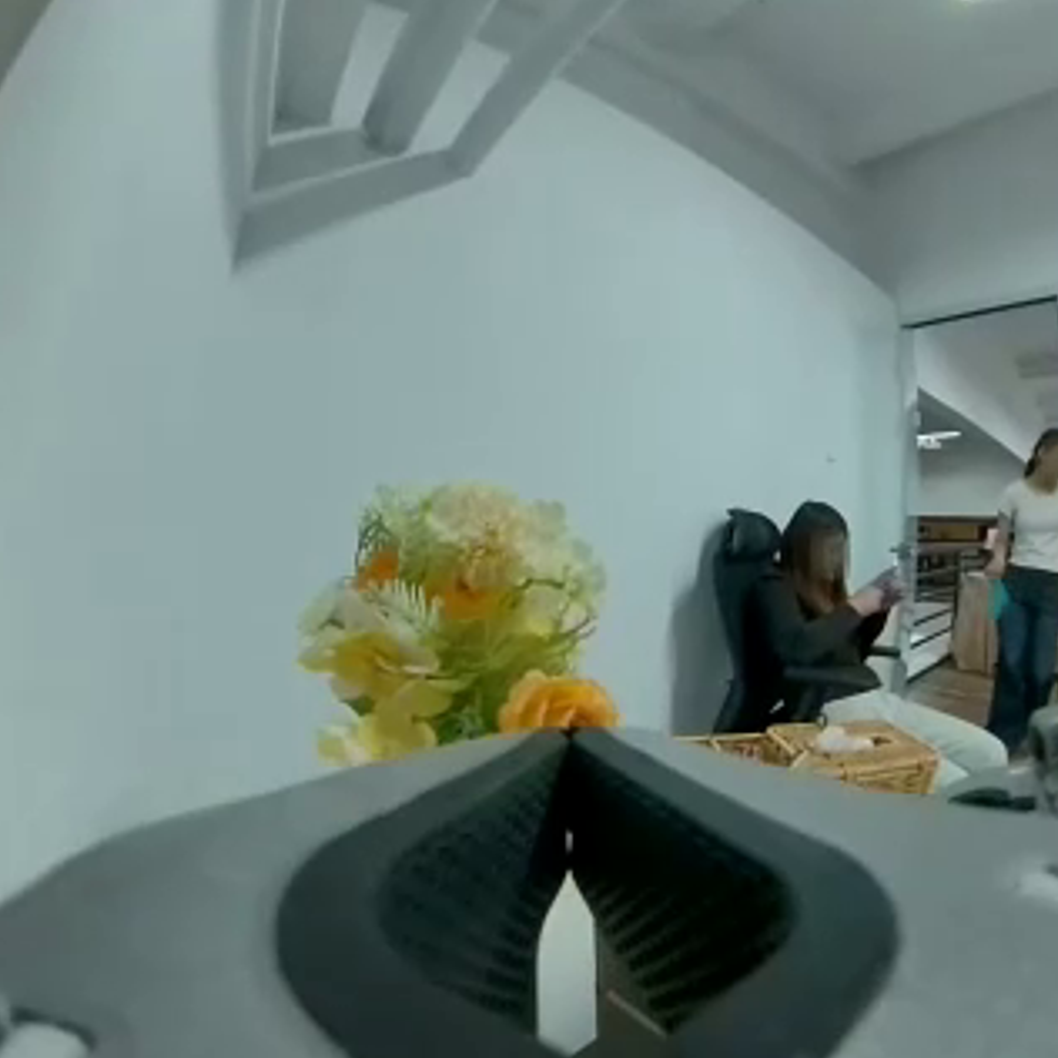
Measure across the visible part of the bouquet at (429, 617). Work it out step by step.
Actual size ≈ 13.7 cm
Endpoints: (305, 637), (600, 591)
Apparent size = √((600 − 305)² + (637 − 591)²) = 299 px
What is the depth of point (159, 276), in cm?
44.6
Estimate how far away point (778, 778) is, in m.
0.08
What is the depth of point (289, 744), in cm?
95.1
